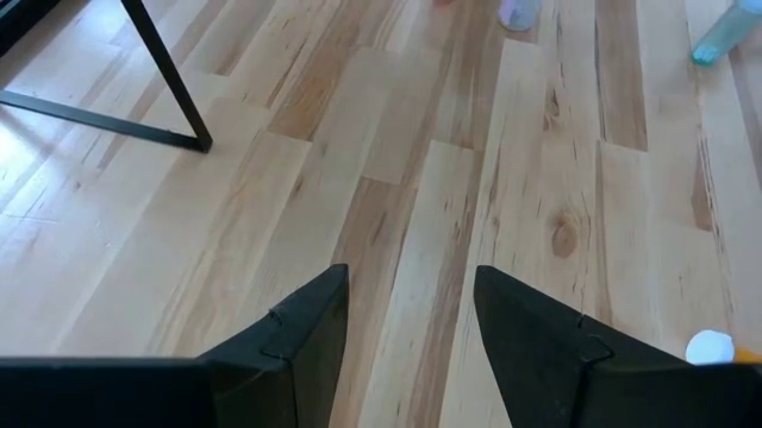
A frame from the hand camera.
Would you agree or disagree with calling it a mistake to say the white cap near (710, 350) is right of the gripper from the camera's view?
disagree

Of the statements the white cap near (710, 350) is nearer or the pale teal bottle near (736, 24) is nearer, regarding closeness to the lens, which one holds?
the white cap is nearer

